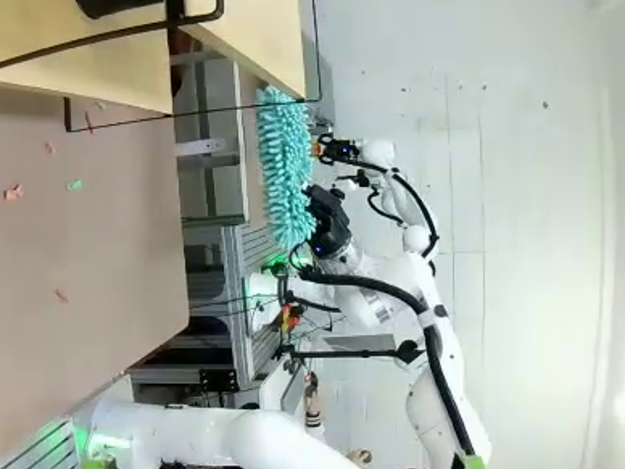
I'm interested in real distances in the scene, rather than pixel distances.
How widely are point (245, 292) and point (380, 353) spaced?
0.831 meters

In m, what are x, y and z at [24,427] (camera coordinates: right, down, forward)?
(-0.358, 0.234, 0.633)

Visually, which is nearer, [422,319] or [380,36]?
[422,319]

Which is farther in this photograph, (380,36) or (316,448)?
(380,36)

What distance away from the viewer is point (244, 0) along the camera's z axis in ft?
1.466

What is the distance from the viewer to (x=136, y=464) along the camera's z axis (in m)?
0.986

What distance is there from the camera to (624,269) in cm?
312.1

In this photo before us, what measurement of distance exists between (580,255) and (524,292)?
436mm

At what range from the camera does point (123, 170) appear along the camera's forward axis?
95.4 centimetres

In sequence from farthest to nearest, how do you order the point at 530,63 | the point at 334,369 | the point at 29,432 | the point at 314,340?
the point at 334,369 > the point at 530,63 > the point at 314,340 > the point at 29,432

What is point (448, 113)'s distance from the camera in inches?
138.73

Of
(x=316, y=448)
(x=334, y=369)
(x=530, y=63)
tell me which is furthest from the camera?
(x=334, y=369)

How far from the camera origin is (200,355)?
2.614 m

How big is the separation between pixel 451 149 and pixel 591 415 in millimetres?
1963

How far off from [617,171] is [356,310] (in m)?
2.824

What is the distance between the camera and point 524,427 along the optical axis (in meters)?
3.579

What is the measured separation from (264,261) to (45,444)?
1541 millimetres

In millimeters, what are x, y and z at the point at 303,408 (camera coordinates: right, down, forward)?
(-37, 850, 2760)

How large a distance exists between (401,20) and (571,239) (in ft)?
5.621

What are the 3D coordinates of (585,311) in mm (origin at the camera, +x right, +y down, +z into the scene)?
(1748, 441, 3421)

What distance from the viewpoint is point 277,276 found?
222.6 cm

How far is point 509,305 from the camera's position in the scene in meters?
3.529
